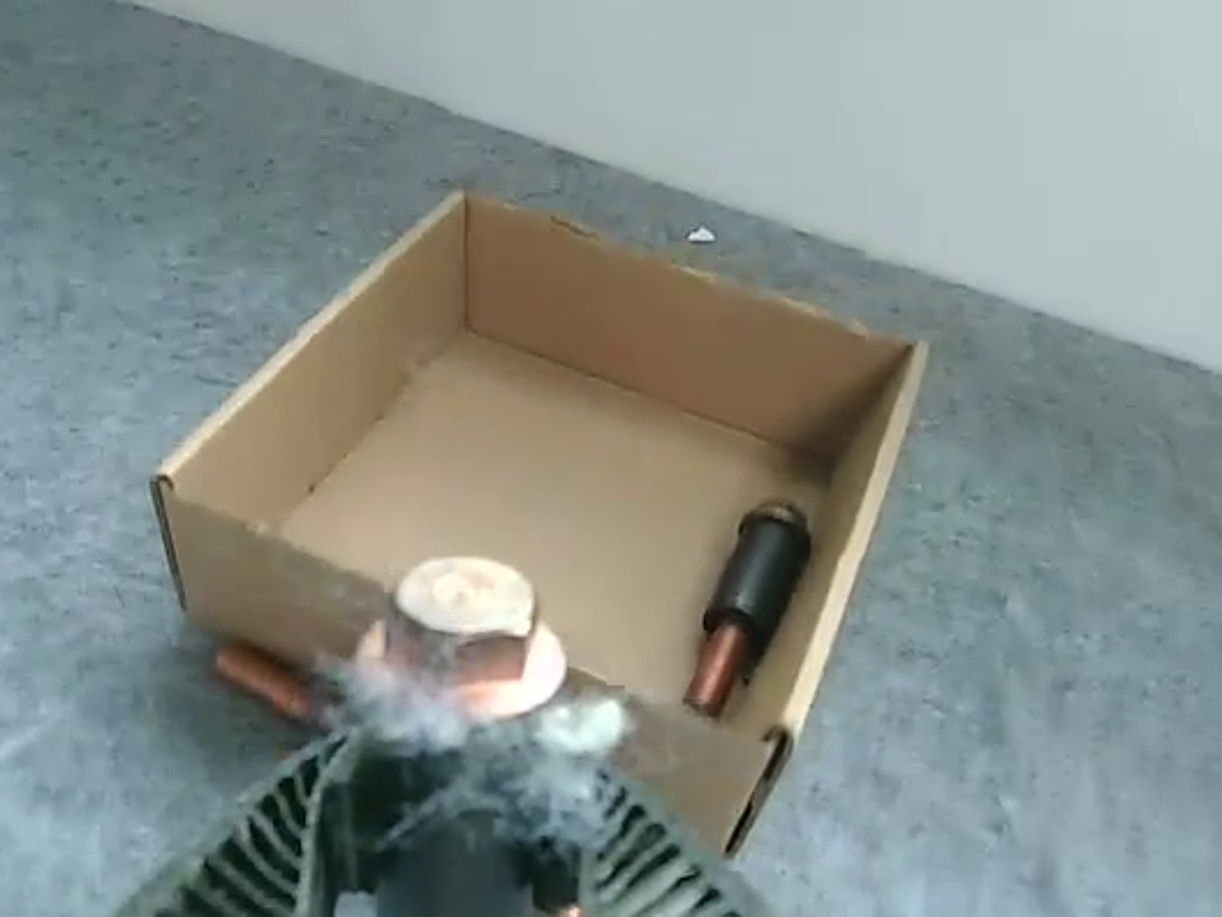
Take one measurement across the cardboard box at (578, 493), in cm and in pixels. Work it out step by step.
Physical span ≈ 15.2 cm
Edges: (269, 361), (843, 607)
Span in pixels = √((843 − 269)² + (607 − 361)²) = 624 px
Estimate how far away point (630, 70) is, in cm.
43.1
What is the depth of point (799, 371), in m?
0.319
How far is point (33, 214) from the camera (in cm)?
39.8
